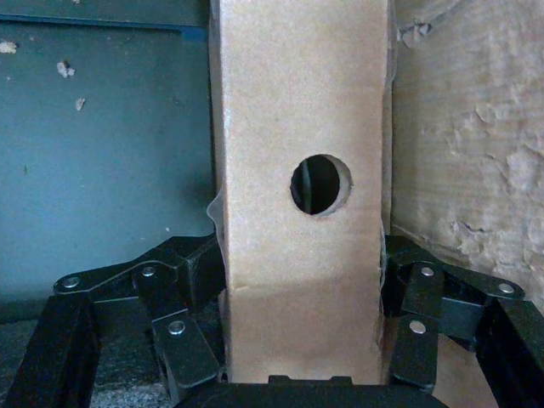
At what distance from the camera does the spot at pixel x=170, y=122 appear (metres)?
Looks like 0.234 m.

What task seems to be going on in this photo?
A gripper seems to be grasping a brown cardboard piece with a round hole in it.

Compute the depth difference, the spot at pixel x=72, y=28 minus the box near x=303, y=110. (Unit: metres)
The spot at pixel x=72, y=28 is 0.092 m farther back.

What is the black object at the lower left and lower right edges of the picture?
A robot gripper

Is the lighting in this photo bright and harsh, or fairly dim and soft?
The lighting is fairly dim and soft.

